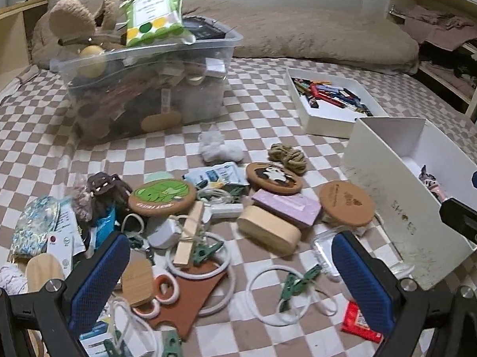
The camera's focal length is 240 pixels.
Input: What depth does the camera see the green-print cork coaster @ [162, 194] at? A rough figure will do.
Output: It's 0.33 meters away.
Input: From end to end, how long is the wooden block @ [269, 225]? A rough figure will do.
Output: 0.08 meters end to end.
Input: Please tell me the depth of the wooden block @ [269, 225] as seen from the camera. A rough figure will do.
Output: Close to 0.30 meters.
